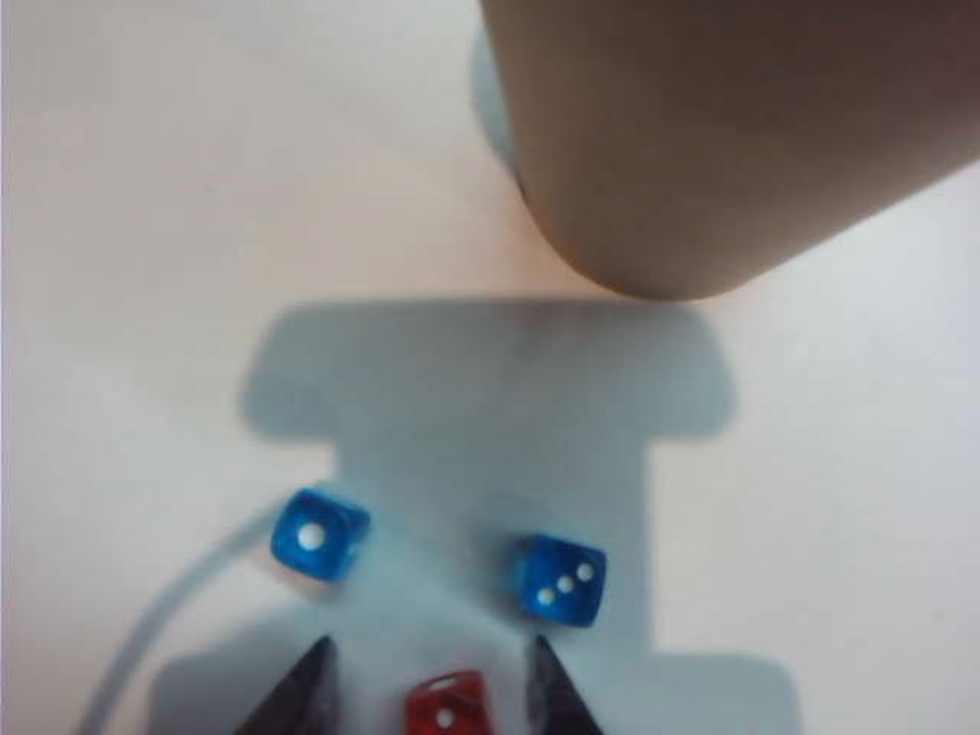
**In this picture, how far from the camera is the red dice? No need to be exact.**
approx. 111 millimeters

**Does a 31 millimeters opening suffice to grasp the die at pixel (322, 527) across its width? Return a boolean.**
true

**Please compute the straight-line distance between the die at pixel (322, 527) and the red dice at pixel (447, 705). No need to be exact.**
approx. 35 millimeters

